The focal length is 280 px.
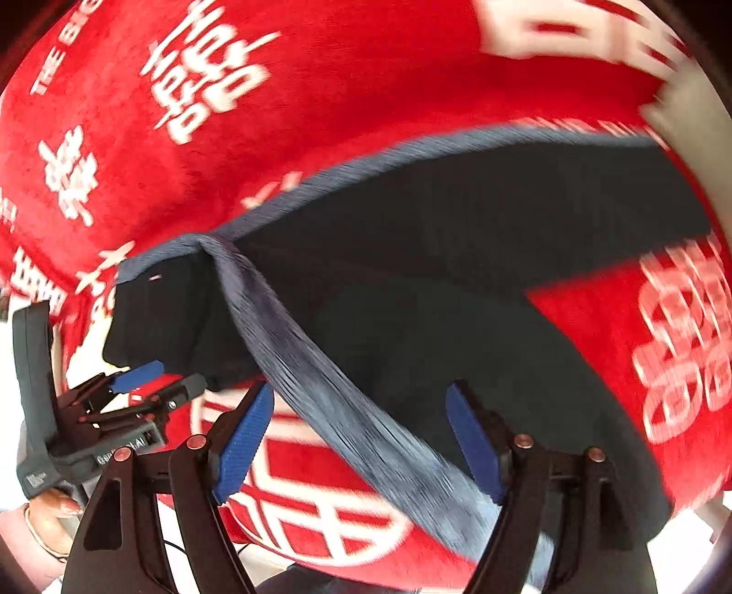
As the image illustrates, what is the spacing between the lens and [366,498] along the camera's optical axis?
0.188 metres

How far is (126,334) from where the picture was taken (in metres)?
0.342

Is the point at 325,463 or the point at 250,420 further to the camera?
the point at 325,463

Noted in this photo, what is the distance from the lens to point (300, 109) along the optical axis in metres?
0.233

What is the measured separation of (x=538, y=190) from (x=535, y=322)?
11.4cm

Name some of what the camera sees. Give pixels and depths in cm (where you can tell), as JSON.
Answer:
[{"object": "grey band", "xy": [320, 366]}, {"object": "pants", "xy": [458, 251], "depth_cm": 20.3}, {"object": "red blanket", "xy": [320, 114], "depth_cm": 24.2}]

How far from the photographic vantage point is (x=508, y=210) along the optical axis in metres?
0.195

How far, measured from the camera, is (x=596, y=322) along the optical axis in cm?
15.8

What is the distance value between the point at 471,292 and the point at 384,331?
0.235ft

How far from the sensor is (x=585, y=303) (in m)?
0.165

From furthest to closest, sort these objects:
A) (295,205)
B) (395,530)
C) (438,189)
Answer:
(295,205) > (438,189) > (395,530)

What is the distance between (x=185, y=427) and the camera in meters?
0.298

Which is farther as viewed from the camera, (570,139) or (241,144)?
(241,144)

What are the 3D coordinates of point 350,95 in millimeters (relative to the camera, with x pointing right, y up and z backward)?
(-9, 212, -220)

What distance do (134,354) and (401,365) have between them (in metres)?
0.391

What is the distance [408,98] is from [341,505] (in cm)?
38.3

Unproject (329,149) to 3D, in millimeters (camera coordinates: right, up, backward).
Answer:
(-35, 189, -293)

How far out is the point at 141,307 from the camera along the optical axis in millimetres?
345
